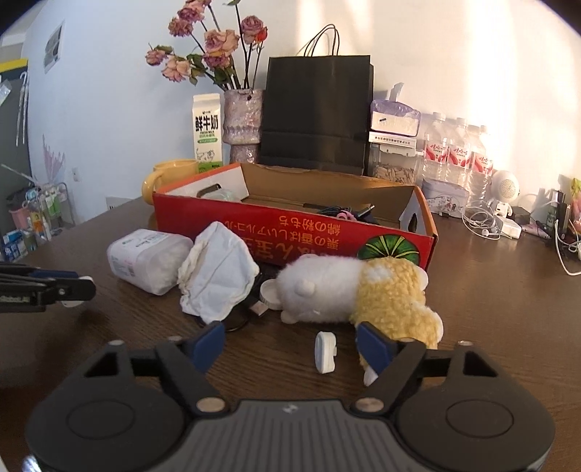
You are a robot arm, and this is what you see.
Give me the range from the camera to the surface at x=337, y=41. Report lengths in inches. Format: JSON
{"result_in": 20.5}
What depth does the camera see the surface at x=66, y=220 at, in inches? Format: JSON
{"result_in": 54.7}
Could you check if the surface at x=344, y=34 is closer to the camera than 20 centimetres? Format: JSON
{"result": false}
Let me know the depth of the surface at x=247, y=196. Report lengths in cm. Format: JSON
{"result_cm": 51.4}
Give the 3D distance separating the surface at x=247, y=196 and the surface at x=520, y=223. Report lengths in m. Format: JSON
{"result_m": 0.670}
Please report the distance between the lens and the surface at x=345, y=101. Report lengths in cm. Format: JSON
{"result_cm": 50.8}
